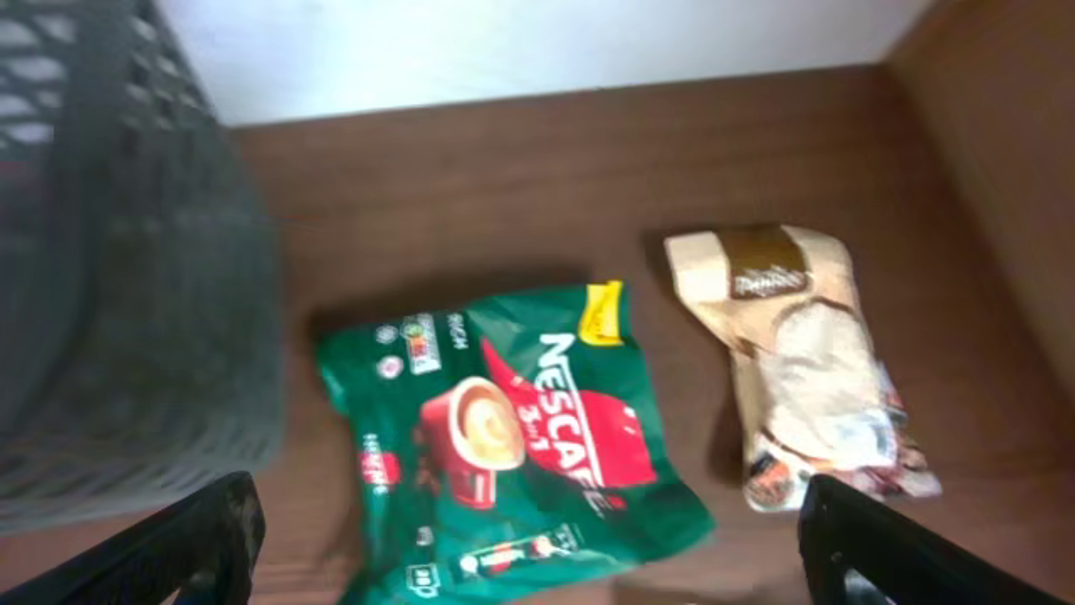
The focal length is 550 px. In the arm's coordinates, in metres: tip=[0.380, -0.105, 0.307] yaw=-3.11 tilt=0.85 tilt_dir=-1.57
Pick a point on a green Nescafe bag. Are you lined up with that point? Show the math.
Green Nescafe bag: pixel (528, 496)
Spot straight below the gripper: (516, 531)
Error right in the picture ≈ 0.007 m
Error up in the picture ≈ 0.019 m
Picture right, in the arm's axes = (cos(yaw), sin(yaw)) = (cos(-3.11), sin(-3.11)) = (-1.000, -0.032)
Picture up, in the arm's axes = (-sin(yaw), cos(yaw)) = (0.032, -1.000)
Move = error right × picture right + error up × picture up = 0.007 × (-1.000, -0.032) + 0.019 × (0.032, -1.000) = (-0.006, -0.019) m
Goal = tip + move = (0.380, -0.105) + (-0.006, -0.019) = (0.374, -0.124) m
Length of the move = √((-0.006)² + (-0.019)²) = 0.01992 m
Lined up (within 0.02 m)? 0.01992 < 0.02, so yes
